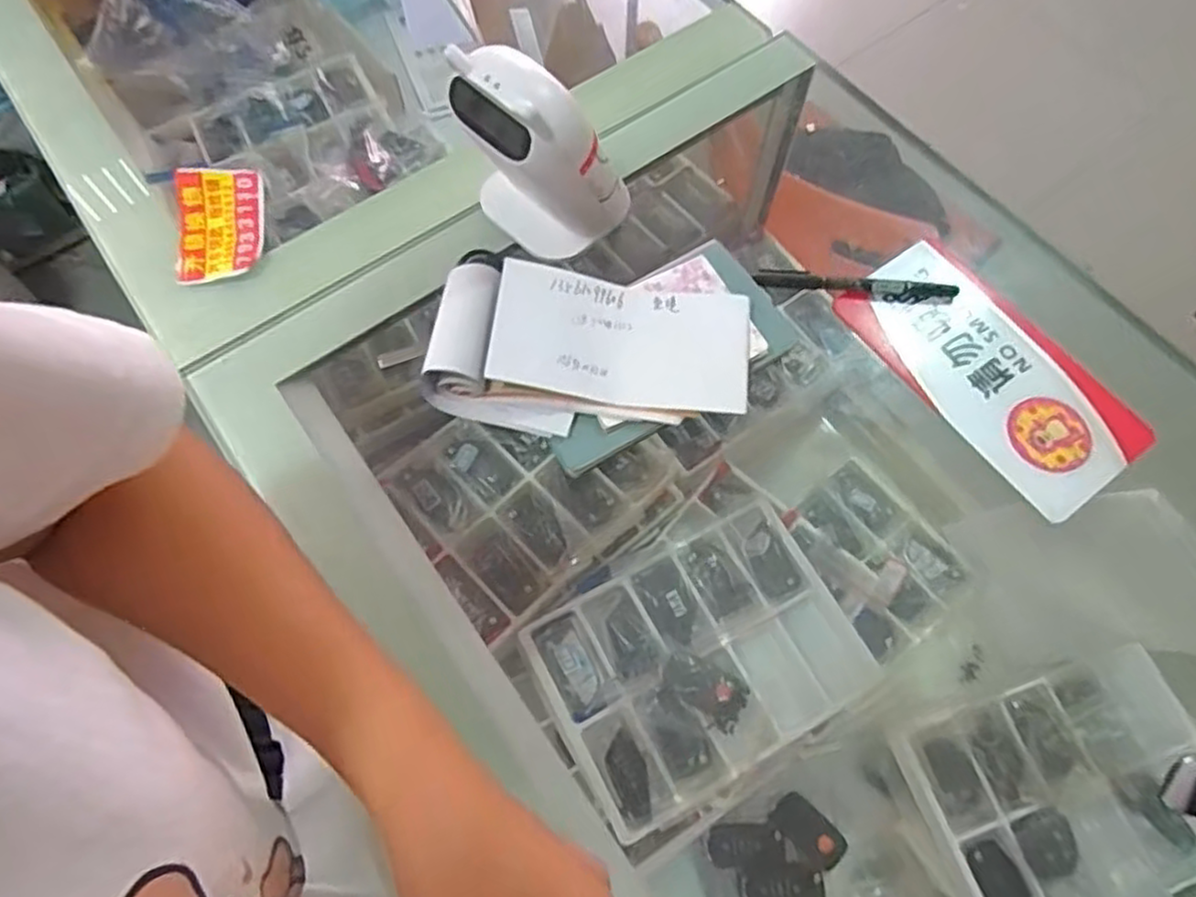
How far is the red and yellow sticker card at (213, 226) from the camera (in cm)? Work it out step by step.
Endpoints: (214, 168), (214, 282)
Actual size ≈ 8.4 cm
Apparent size = 282 - 168 = 114 px
Focal length ≈ 720 px
Distance = focal length · actual size / apparent size = 720 · 8.4 / 114 = 53.1 cm
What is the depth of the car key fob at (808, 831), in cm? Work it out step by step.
Endpoints: (777, 801), (839, 862)
Actual size ≈ 7.7 cm
Apparent size = √((839 - 777)² + (862 - 801)²) = 87 px
Distance = focal length · actual size / apparent size = 720 · 7.7 / 87 = 63.7 cm
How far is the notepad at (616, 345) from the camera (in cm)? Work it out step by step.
Endpoints: (492, 321), (748, 363)
Actual size ≈ 16.5 cm
Apparent size = √((748 - 492)² + (363 - 321)²) = 259 px
Distance = focal length · actual size / apparent size = 720 · 16.5 / 259 = 45.9 cm
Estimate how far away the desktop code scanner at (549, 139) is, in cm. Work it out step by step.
Endpoints: (453, 45), (574, 256)
Actual size ≈ 16.2 cm
Apparent size = √((574 - 453)² + (256 - 45)²) = 243 px
Distance = focal length · actual size / apparent size = 720 · 16.2 / 243 = 48.0 cm
